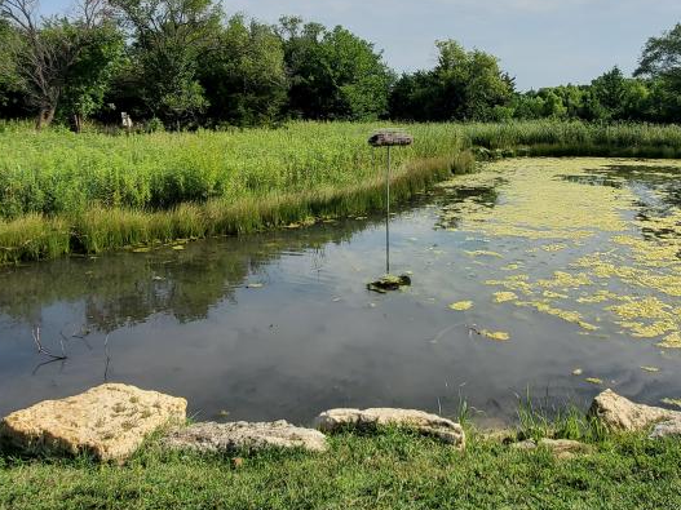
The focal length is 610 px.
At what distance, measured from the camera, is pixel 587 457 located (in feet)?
11.0

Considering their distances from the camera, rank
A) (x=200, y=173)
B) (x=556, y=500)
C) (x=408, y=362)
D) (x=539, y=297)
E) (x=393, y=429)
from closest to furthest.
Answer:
(x=556, y=500)
(x=393, y=429)
(x=408, y=362)
(x=539, y=297)
(x=200, y=173)

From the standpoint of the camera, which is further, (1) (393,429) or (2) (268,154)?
(2) (268,154)

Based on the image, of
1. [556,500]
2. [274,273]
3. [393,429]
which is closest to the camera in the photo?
[556,500]

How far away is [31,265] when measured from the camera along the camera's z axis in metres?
8.82

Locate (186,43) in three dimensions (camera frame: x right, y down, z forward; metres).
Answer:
(-6.10, -8.68, 24.06)

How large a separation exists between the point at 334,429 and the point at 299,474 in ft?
2.50

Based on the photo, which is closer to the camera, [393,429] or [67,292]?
[393,429]

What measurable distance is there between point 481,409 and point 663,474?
5.82ft

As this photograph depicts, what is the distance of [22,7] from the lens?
2120 cm

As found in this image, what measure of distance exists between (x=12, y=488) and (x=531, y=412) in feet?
10.3

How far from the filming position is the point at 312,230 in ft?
36.4

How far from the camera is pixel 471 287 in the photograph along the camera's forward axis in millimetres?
7543

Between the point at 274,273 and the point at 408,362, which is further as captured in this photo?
the point at 274,273

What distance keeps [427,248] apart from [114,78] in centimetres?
1871

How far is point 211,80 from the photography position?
83.8 ft

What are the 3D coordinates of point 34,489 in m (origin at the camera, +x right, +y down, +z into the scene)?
(-1.36, 1.00, 3.22)

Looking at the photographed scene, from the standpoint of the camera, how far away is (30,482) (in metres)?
3.31

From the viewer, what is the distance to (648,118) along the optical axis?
3025 cm

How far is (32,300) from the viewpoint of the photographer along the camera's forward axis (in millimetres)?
7538

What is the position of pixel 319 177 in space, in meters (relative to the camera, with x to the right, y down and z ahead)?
(-0.37, -1.72, 12.69)

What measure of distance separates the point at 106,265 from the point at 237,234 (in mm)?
2343

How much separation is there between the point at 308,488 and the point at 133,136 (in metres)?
15.4
